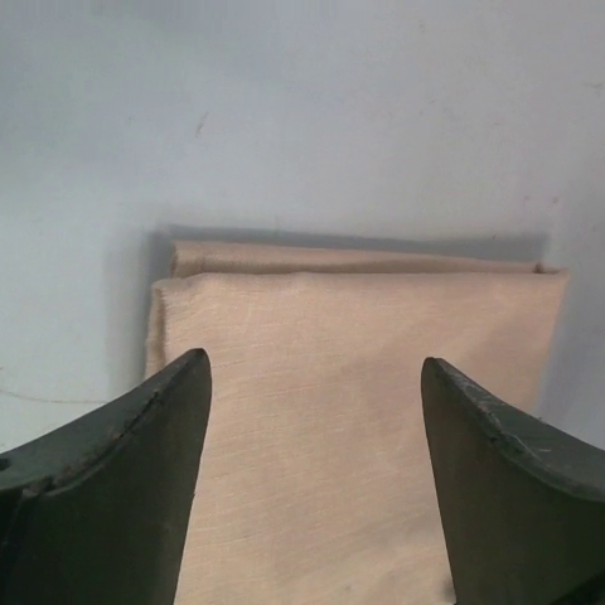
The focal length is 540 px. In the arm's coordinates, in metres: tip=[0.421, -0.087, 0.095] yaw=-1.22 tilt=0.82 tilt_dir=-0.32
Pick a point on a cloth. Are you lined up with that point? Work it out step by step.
Cloth: at (313, 522)
Spot straight below the gripper: (202, 307)
Error right in the image ~ 0.055 m
Error up in the image ~ -0.126 m
Image right, in the arm's axes = (cos(yaw), sin(yaw)) = (cos(-1.22), sin(-1.22)) = (0.344, -0.939)
Image up, in the arm's axes = (-sin(yaw), cos(yaw)) = (0.939, 0.344)
Move = error right * image right + error up * image up = 0.055 * (0.344, -0.939) + (-0.126) * (0.939, 0.344) = (-0.099, -0.095) m
Target = tip + move = (0.421, -0.087) + (-0.099, -0.095) = (0.322, -0.182) m
Distance to move = sqrt((-0.099)**2 + (-0.095)**2) = 0.137 m
Lined up (within 0.02 m)? 0.137 >= 0.02, so no
